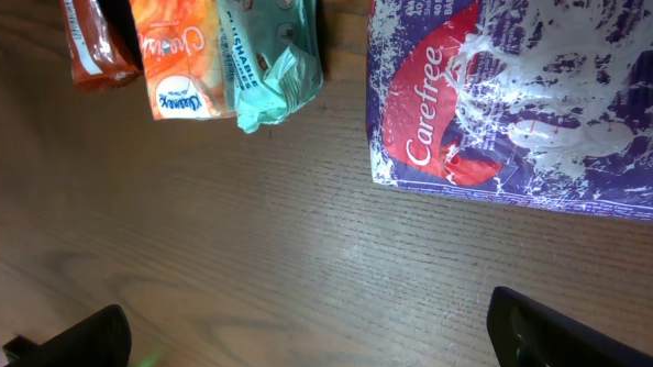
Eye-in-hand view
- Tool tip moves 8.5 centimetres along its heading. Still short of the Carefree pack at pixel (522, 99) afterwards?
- no
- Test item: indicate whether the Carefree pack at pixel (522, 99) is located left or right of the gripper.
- right
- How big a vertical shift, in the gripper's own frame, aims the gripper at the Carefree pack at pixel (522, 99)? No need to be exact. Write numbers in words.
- five centimetres up
